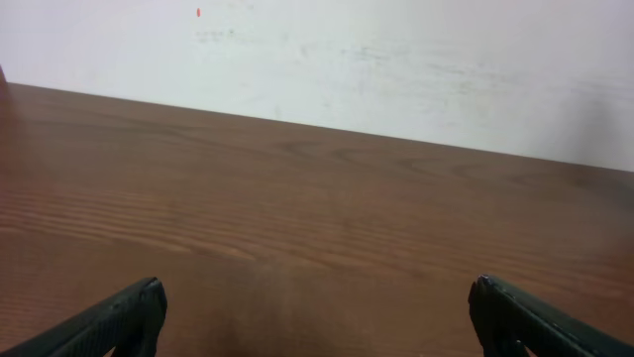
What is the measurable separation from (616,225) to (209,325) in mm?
590

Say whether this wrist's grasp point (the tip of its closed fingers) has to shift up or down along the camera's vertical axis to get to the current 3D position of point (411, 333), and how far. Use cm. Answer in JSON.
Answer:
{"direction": "down", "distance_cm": 10.0}

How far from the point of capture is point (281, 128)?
568 millimetres

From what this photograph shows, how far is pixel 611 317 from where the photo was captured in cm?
33.0

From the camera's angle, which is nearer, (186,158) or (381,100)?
(186,158)

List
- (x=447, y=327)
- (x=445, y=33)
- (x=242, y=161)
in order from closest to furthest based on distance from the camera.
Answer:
(x=447, y=327), (x=242, y=161), (x=445, y=33)

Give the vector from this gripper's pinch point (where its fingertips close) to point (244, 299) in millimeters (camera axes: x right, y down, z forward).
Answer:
(-64, 70, 182)

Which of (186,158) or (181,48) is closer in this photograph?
(186,158)

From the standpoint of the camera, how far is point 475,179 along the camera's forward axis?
52.9cm

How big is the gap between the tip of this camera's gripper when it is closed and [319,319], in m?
0.198

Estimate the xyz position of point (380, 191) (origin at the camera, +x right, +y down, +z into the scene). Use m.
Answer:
(0.086, 0.018, 0.453)

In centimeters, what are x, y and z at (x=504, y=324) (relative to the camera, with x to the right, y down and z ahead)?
(4.5, 3.5, 7.8)

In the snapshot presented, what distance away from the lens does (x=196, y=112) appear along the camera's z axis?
1.855 feet

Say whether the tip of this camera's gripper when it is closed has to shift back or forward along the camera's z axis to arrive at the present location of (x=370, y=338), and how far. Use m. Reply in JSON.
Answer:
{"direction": "forward", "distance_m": 0.171}

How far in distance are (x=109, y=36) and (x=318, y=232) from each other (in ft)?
1.511

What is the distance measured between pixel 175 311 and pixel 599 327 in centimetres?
40.1

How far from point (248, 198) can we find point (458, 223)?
0.272m

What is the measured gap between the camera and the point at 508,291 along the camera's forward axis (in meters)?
0.080

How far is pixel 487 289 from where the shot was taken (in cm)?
8.6

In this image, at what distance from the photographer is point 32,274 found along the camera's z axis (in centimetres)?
26.4

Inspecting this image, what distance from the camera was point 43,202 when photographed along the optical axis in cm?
33.1

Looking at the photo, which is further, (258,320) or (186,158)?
(186,158)

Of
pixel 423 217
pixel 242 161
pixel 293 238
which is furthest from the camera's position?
pixel 242 161

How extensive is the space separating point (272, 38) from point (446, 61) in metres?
0.290

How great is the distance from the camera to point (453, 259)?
36.3cm

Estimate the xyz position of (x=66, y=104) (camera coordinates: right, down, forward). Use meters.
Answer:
(-0.408, -0.120, 0.513)

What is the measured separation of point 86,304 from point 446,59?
22.49 inches
